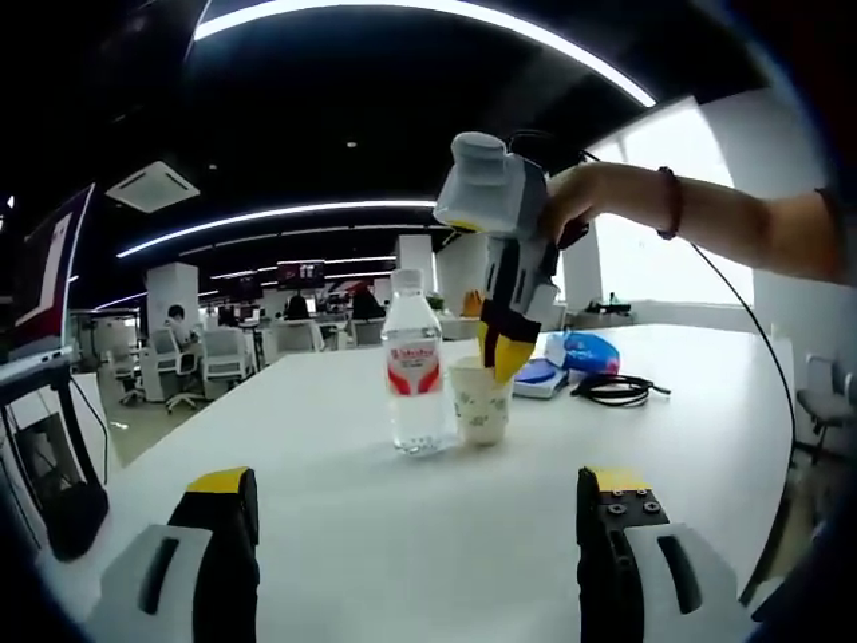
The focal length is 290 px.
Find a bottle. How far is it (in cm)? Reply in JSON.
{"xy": [411, 327], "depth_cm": 24.9}
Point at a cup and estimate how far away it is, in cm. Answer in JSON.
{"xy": [480, 398], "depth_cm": 26.4}
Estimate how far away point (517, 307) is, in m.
0.224
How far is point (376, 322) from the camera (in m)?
2.916
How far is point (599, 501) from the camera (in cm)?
7.0
